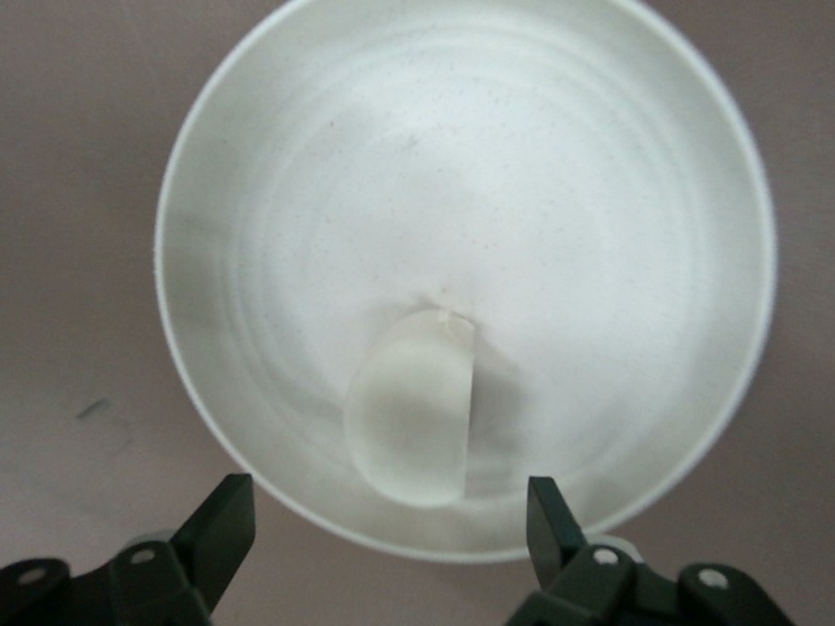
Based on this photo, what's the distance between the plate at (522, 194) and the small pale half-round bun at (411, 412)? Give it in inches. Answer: Approx. 3.2 in
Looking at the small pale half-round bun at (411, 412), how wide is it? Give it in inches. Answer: Approx. 1.6 in
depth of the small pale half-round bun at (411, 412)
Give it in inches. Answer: Approx. 6.4 in
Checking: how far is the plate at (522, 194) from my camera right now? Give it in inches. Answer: Approx. 6.7 in
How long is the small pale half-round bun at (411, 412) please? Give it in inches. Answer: Approx. 2.6 in
